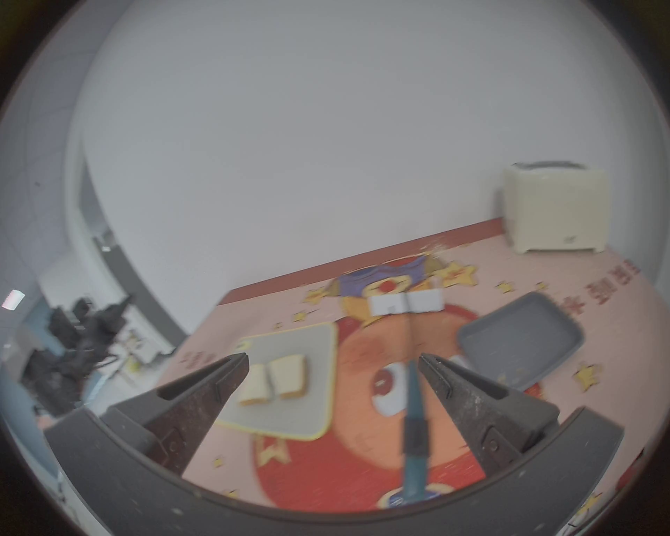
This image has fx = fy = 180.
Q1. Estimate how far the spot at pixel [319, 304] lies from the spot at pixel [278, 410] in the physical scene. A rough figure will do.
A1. 23 cm.

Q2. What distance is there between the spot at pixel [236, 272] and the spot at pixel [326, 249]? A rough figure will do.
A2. 39 cm.

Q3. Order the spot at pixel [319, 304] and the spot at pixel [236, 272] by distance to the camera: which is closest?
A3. The spot at pixel [319, 304].

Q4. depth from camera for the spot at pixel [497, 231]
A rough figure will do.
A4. 34 cm.

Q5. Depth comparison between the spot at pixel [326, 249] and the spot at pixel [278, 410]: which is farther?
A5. The spot at pixel [326, 249].

